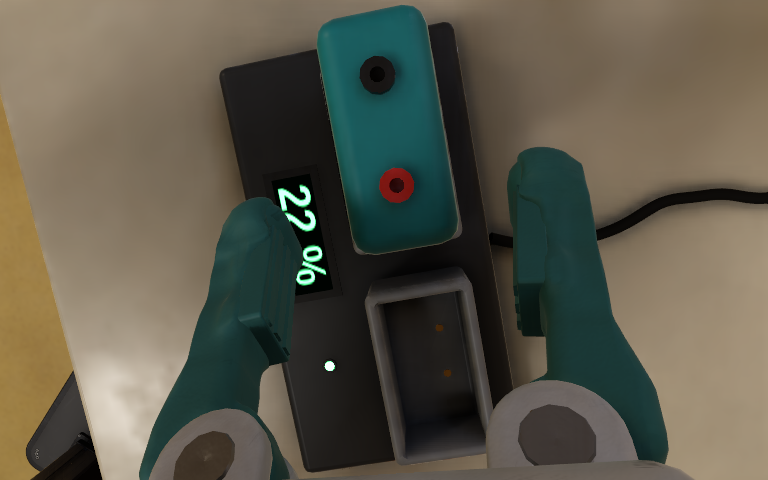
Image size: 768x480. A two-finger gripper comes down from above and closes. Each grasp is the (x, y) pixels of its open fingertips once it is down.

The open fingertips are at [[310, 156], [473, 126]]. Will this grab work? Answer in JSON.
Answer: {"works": true}

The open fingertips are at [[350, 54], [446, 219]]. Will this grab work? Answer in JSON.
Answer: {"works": false, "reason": "too_narrow"}

